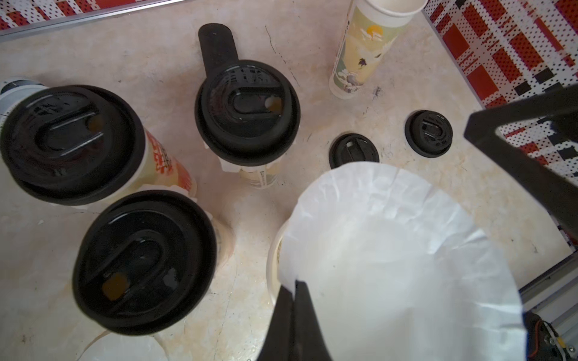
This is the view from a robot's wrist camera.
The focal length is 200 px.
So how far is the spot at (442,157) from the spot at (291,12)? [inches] 16.1 in
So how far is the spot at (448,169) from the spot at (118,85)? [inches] 23.9 in
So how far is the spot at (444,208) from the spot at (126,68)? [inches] 19.4 in
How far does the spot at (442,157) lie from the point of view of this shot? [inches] 15.1 in
